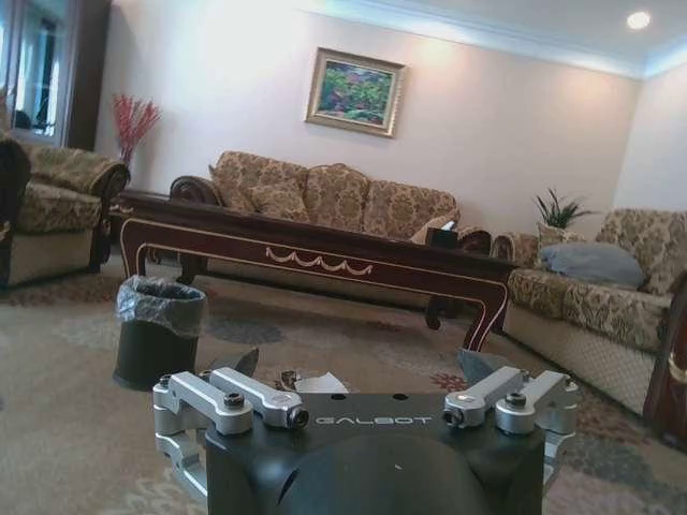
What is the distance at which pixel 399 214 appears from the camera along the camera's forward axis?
3499mm

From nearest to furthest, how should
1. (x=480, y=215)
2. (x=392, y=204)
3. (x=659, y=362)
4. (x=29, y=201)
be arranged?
(x=659, y=362) < (x=29, y=201) < (x=392, y=204) < (x=480, y=215)

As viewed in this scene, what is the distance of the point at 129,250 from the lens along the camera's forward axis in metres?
1.73

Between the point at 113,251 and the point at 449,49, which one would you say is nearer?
the point at 113,251

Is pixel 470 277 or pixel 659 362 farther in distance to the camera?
pixel 470 277

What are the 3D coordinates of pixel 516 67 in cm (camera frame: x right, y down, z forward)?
(161.4, -175.4, 378.0)

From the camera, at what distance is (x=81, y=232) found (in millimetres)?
2166

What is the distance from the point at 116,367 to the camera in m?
1.18

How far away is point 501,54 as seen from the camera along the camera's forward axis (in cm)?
376.3

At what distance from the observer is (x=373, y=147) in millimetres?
3791

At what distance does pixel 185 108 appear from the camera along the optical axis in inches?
145.16

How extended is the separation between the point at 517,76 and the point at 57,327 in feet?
13.06

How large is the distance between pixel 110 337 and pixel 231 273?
144.5cm

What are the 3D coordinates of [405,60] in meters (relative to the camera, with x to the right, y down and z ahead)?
(0.592, -1.780, 3.723)

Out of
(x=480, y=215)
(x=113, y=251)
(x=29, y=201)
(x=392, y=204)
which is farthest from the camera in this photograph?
(x=480, y=215)

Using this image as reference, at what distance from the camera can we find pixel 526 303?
2341mm

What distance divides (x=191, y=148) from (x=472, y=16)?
2.74 m

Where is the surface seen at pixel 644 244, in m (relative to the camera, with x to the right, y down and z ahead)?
(1.749, -0.094, 2.383)

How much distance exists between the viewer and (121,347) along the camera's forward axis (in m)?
1.15

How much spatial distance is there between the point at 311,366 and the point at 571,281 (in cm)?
140.6

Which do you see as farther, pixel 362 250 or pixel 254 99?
pixel 254 99

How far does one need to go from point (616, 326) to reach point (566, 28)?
10.216 ft

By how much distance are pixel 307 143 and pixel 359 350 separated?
7.940 ft
